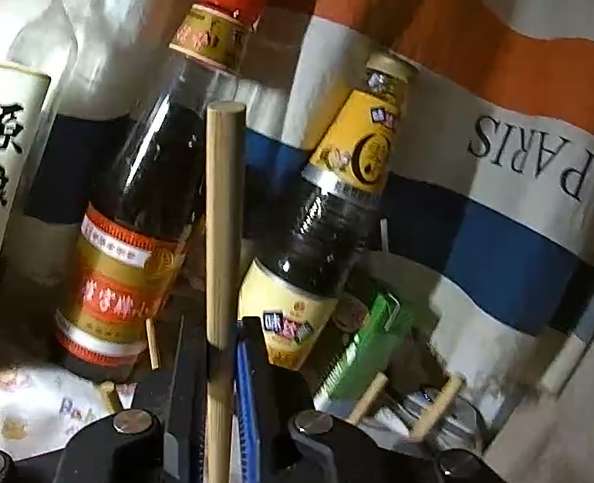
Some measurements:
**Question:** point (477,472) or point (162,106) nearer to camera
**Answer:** Point (477,472)

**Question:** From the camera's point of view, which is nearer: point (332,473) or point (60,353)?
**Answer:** Point (332,473)

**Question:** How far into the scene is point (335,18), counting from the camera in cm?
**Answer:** 24.9 centimetres

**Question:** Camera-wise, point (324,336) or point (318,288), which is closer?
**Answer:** Point (318,288)

